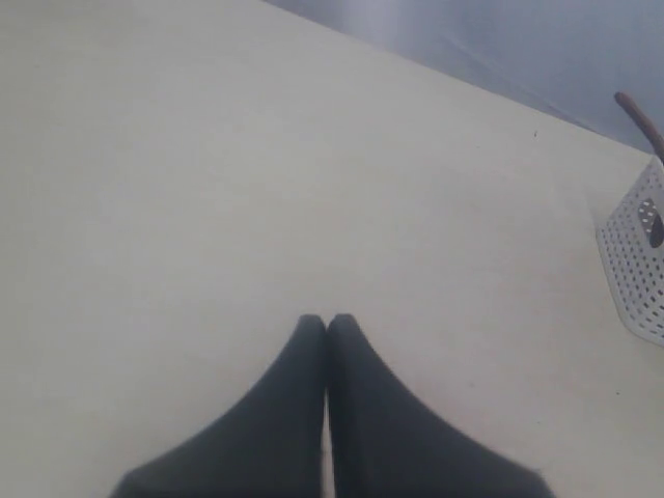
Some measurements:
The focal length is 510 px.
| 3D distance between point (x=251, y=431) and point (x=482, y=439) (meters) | 0.251 |
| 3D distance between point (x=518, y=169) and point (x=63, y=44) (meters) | 0.442 |
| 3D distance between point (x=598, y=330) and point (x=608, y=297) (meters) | 0.048 |
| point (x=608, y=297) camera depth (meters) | 0.417 |
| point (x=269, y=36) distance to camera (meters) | 0.580 |
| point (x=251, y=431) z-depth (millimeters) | 68 |
